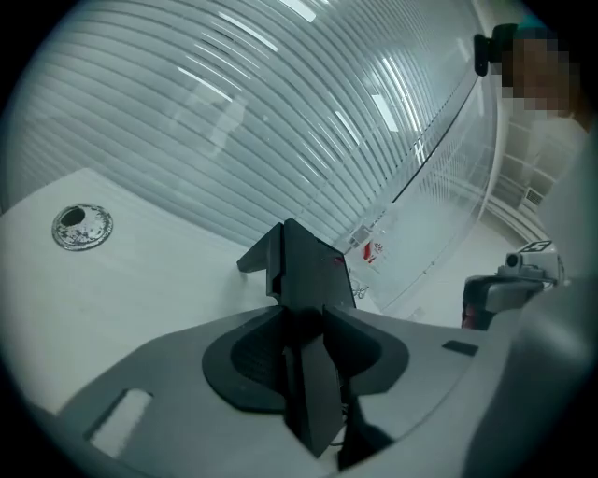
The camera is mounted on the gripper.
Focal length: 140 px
(1) What's the depth of the surface at (343, 176) in this frame (centimetres)?
Solution: ~26.4 cm.
(2) Which object has the greater depth, the surface at (194, 187) or the surface at (368, 147)?
Solution: The surface at (368, 147).
(3) The surface at (175, 307) nearer to the lens than the surface at (348, 119)?
Solution: Yes.
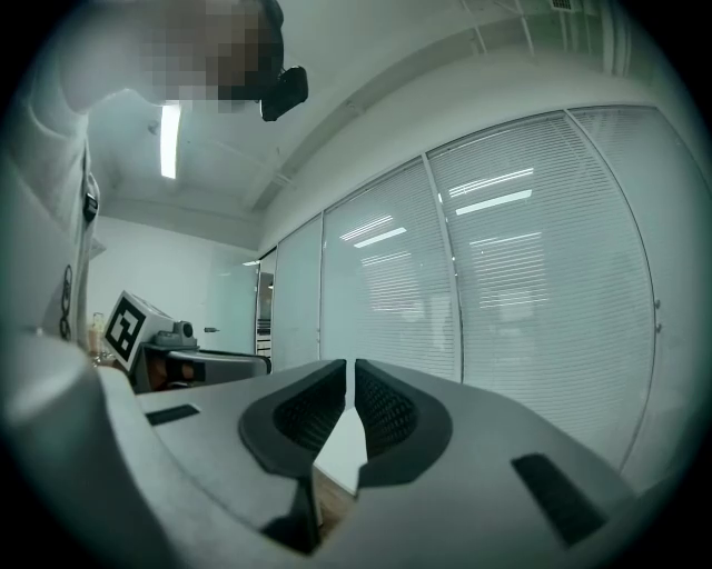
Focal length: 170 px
(4) What's the depth of the surface at (240, 270) in this frame (centimetres)?
Solution: ~268.1 cm.
(5) Which object has the greater depth, the surface at (307, 191) or the surface at (401, 261)?
Solution: The surface at (307, 191).
(6) The surface at (251, 257) nearer to the lens than the surface at (306, 255)?
Solution: No.
